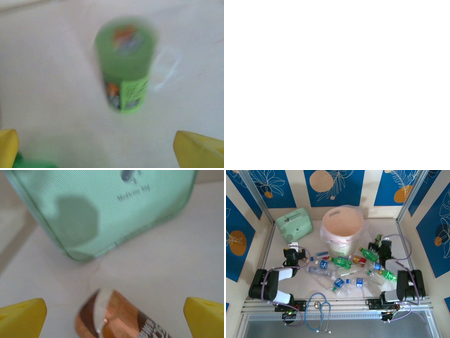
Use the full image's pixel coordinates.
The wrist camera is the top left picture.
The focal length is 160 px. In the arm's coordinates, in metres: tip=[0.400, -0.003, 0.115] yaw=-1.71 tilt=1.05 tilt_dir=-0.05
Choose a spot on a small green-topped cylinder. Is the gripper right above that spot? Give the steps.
Small green-topped cylinder: pixel (125, 65)
Going straight down, the gripper lands at: (110, 159)
Gap right in the picture ≈ 0.022 m
Gap up in the picture ≈ 0.056 m
Picture right, in the arm's axes = (cos(yaw), sin(yaw)) = (cos(-1.71), sin(-1.71)) = (-0.139, -0.990)
Picture up, in the arm's axes = (-sin(yaw), cos(yaw)) = (0.990, -0.139)
Move = gap right × picture right + gap up × picture up = 0.022 × (-0.139, -0.990) + 0.056 × (0.990, -0.139) = (0.052, -0.030) m
New position = tip + move = (0.400, -0.003) + (0.052, -0.030) = (0.452, -0.033) m
Length of the move = √(0.052² + (-0.030)²) = 0.060 m
Lined up (within 0.02 m)? 0.060 ≥ 0.02, so no
